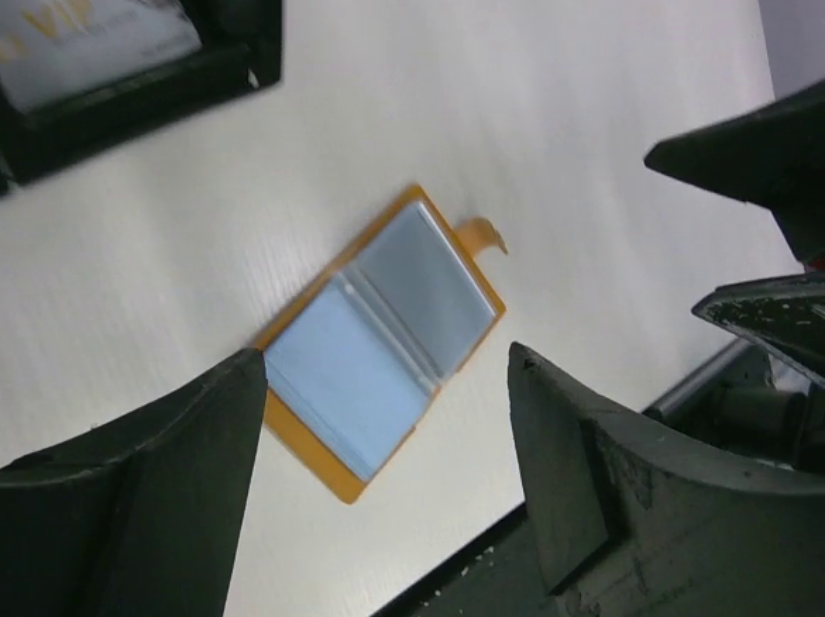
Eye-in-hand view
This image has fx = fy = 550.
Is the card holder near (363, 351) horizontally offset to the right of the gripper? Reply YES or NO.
NO.
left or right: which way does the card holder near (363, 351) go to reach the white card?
left
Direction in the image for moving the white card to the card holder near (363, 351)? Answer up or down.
down
